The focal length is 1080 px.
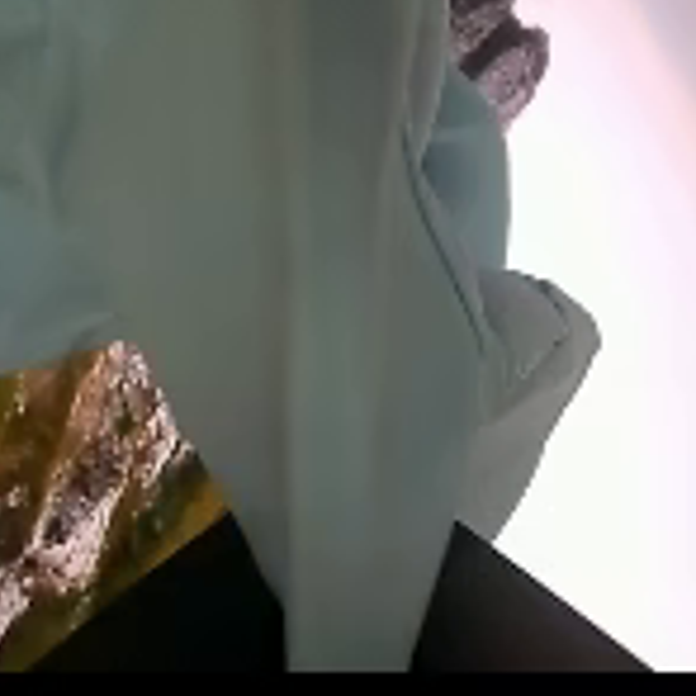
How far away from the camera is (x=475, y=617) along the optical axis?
114 mm

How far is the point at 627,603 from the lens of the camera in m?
0.544

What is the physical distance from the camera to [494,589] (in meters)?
0.124

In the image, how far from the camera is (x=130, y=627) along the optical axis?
0.354 ft

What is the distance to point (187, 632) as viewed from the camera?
0.107 metres

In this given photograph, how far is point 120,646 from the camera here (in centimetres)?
10.4

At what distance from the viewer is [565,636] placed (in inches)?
4.43

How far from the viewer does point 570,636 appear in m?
0.113
